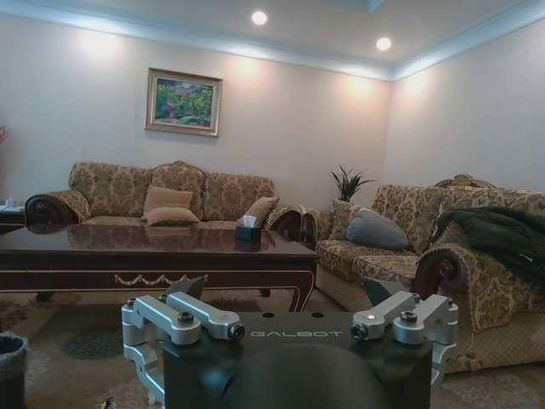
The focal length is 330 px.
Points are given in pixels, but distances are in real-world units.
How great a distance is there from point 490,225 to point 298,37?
10.028 feet

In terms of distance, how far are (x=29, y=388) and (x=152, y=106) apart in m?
2.922

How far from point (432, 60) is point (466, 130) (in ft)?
3.388

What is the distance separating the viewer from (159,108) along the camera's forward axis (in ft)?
11.931

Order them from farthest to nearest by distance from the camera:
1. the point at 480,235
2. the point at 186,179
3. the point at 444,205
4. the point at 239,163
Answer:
the point at 239,163 → the point at 186,179 → the point at 444,205 → the point at 480,235

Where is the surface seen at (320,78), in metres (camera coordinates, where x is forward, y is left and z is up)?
(4.111, -0.649, 1.584)

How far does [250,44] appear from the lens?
3.842 meters

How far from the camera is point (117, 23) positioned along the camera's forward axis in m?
3.456

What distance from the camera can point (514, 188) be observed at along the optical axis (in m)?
2.669

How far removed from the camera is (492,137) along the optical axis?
2.900 metres

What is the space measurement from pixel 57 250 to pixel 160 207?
1761 millimetres

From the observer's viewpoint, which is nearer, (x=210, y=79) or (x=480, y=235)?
(x=480, y=235)

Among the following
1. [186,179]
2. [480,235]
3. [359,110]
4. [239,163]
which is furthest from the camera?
[359,110]

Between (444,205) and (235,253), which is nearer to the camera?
(235,253)

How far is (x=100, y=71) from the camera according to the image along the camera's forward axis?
345.1cm

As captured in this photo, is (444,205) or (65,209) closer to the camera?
(444,205)

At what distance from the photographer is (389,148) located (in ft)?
14.224

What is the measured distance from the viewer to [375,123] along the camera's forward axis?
4360mm

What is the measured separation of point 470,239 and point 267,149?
9.169ft

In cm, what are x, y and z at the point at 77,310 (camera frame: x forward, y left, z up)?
(210.6, 120.8, -65.9)

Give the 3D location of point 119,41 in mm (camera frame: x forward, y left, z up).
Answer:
(3480, 1559, 1742)

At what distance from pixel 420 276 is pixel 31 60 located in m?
3.934

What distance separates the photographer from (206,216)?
3.517m
